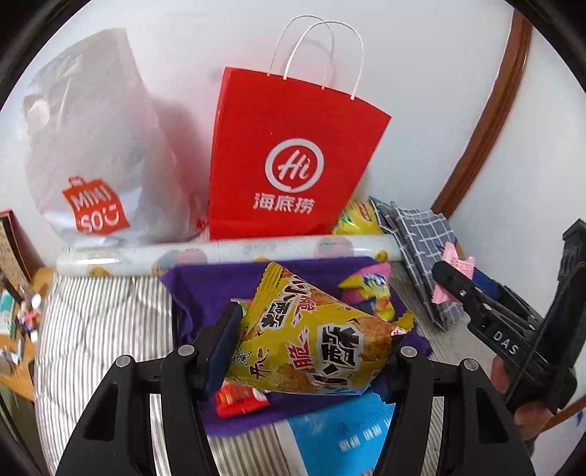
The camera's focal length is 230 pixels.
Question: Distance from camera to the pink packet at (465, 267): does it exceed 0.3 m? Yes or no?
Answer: no

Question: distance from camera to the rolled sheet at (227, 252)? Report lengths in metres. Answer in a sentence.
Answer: The camera is separated from the rolled sheet at (227, 252) by 0.301 m.

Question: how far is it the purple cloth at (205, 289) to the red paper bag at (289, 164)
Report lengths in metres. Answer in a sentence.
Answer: Between the purple cloth at (205, 289) and the red paper bag at (289, 164), the distance is 0.206 m.

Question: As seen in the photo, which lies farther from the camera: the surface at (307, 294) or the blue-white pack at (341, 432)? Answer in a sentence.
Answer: For the surface at (307, 294) versus the blue-white pack at (341, 432), the deeper object is the blue-white pack at (341, 432).

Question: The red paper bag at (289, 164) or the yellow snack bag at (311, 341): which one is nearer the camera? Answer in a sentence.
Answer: Of the red paper bag at (289, 164) and the yellow snack bag at (311, 341), the camera is closer to the yellow snack bag.

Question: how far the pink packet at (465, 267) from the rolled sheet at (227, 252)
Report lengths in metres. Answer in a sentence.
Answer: The segment joining the pink packet at (465, 267) and the rolled sheet at (227, 252) has a length of 0.285 m.

